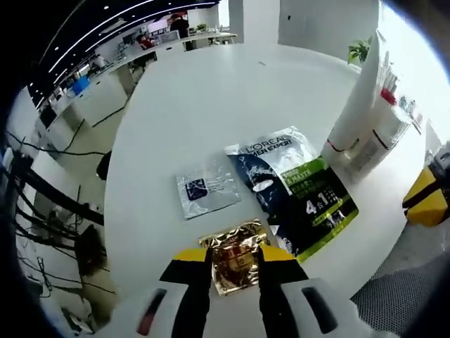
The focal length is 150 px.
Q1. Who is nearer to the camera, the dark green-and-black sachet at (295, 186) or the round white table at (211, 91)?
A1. the dark green-and-black sachet

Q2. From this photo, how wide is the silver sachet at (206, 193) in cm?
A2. 6.5 cm

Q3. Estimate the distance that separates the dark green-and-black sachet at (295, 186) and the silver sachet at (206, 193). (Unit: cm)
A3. 10.1 cm

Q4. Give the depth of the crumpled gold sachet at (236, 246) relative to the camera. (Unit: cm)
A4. 13.3 cm

